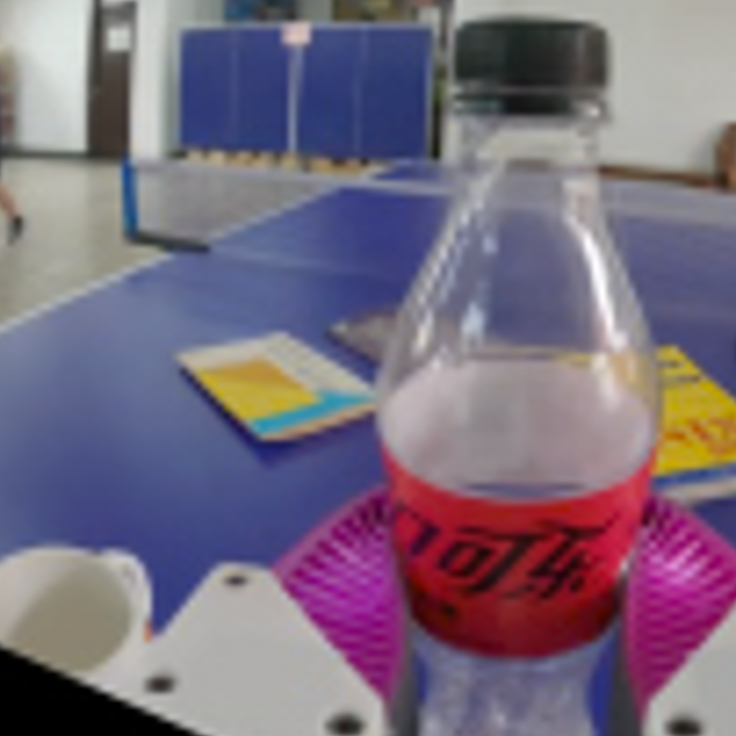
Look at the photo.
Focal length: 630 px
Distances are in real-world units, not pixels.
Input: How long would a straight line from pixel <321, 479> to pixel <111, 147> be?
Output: 8.94 m
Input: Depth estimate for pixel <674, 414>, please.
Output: 0.55 m
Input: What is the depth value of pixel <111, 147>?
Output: 8.08 m
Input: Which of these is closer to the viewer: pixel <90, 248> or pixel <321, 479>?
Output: pixel <321, 479>
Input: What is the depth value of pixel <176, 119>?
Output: 7.42 m
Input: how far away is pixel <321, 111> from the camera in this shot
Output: 6.33 m
